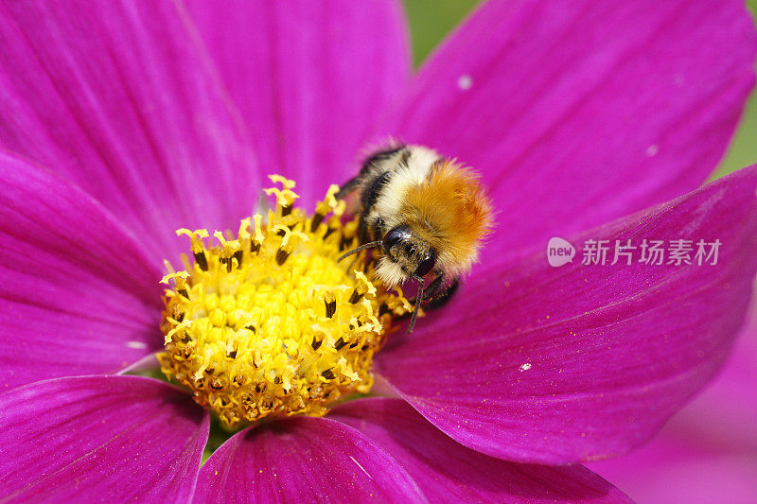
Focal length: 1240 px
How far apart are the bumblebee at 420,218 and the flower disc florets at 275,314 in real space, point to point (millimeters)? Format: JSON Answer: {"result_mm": 10}
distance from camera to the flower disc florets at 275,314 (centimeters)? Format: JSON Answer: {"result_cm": 7.3}
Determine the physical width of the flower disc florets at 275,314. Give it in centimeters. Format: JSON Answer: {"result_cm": 1.3}
